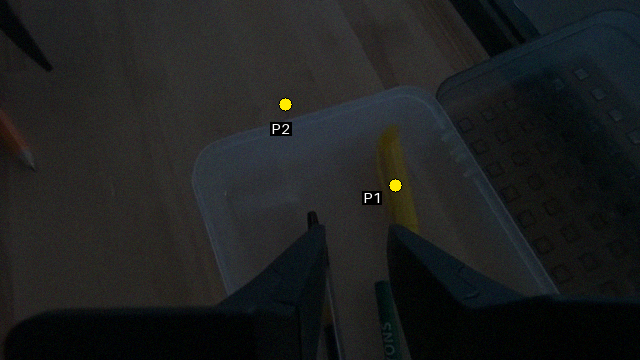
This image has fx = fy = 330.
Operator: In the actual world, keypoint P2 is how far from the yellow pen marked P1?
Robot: 8.7 centimetres
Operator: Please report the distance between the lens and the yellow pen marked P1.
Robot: 18.3 centimetres
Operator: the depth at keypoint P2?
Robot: 20.9 centimetres
